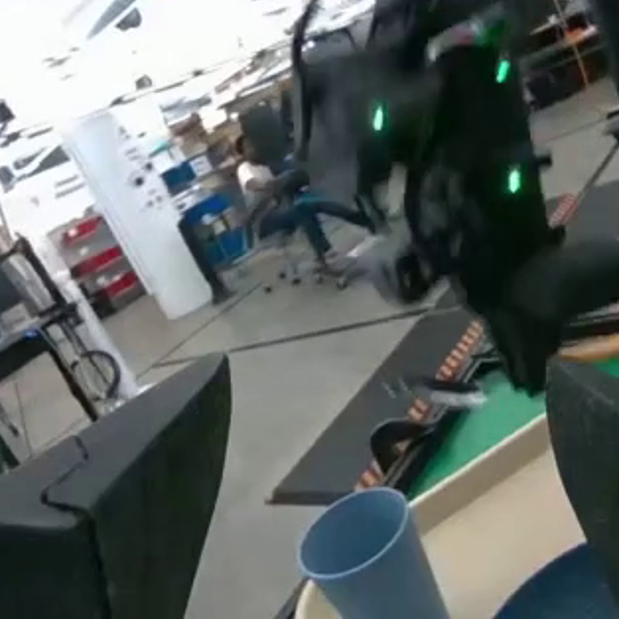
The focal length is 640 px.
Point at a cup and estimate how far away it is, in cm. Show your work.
Position in the image: (397, 578)
Edges: (317, 585), (423, 547)
Span in pixels = sqrt((423 - 317)^2 + (585 - 547)^2) = 113 px
Physical span: about 7.7 cm
Depth = focal length * physical span / span in pixels = 640 * 7.7 / 113 = 43.6 cm
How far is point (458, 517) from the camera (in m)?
0.587
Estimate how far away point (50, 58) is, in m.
4.837
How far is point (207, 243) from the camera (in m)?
5.363
